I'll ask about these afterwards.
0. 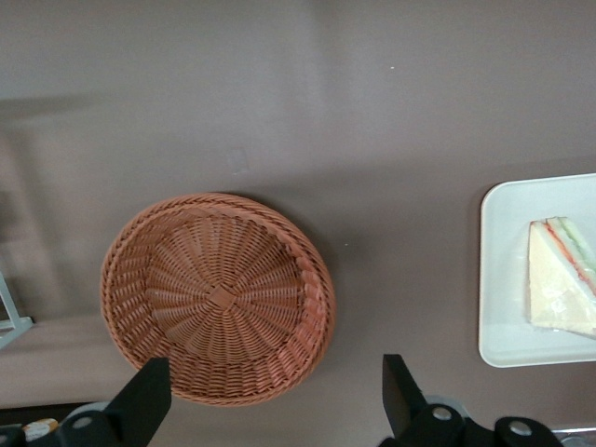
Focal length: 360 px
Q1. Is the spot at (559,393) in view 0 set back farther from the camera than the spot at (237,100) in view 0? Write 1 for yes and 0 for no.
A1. 1

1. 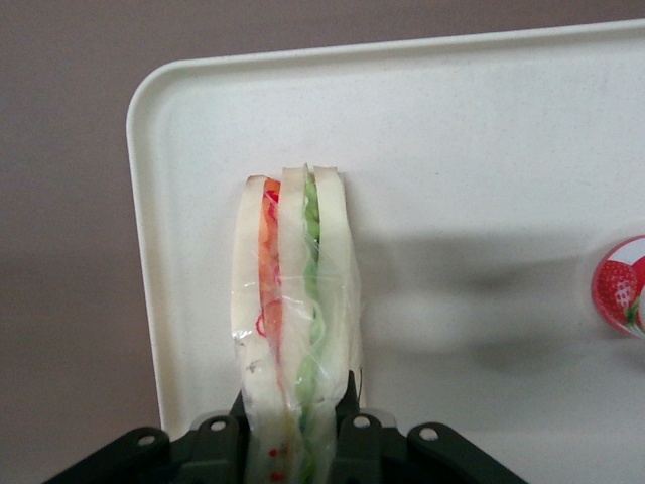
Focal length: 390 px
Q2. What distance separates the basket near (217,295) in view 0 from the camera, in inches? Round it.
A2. 19

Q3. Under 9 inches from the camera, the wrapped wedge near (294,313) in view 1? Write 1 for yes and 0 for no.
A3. 1

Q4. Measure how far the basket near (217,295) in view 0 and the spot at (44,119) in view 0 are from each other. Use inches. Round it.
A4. 12

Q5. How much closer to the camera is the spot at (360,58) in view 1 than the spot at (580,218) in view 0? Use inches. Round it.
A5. 11

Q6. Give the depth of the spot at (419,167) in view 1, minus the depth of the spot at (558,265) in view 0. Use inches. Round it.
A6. -9

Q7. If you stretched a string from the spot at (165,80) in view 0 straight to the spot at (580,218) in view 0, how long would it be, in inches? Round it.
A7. 22

